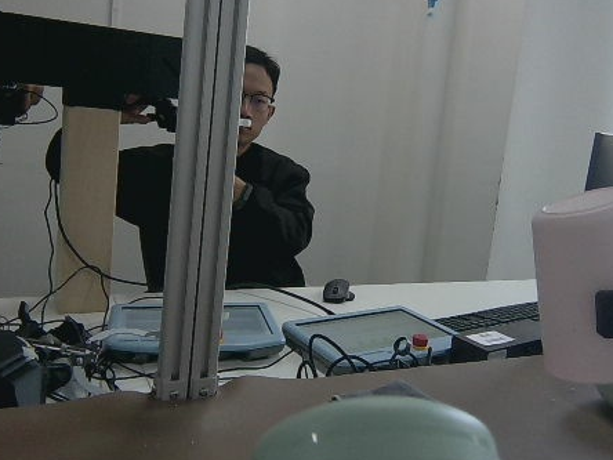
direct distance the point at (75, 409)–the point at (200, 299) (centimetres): 17.1
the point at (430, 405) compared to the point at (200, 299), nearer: point at (430, 405)
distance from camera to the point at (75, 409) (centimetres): 69.7
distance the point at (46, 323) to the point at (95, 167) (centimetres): 29.6
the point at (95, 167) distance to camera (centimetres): 122.9
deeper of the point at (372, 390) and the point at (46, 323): point at (46, 323)
